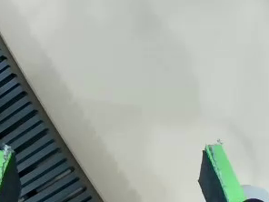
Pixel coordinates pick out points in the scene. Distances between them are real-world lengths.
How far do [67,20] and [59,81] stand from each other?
49mm

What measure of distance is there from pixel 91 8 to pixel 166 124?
106mm

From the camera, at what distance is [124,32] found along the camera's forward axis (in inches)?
9.76

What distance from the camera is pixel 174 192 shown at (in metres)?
0.245

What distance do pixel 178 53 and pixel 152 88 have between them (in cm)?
3.3

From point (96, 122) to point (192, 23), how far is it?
105 millimetres

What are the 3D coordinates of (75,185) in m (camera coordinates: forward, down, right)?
(0.228, 0.061, -0.042)

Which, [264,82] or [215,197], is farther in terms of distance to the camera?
[264,82]

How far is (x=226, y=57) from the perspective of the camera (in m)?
0.245

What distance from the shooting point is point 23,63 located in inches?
9.86

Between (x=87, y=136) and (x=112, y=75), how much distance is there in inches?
1.99

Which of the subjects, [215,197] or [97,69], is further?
[97,69]

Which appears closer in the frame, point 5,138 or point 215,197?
point 215,197

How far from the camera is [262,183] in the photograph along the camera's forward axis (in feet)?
0.793

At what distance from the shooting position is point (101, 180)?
9.72 inches

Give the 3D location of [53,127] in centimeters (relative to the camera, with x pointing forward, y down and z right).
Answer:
(24.4, 2.1, -6.0)

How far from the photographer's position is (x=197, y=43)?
24.6 cm

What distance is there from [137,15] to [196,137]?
0.104 metres

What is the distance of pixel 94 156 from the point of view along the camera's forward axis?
9.74 inches

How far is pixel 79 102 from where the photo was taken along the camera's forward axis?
9.78 inches

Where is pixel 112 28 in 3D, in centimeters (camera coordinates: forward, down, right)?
(24.8, -5.5, -1.7)
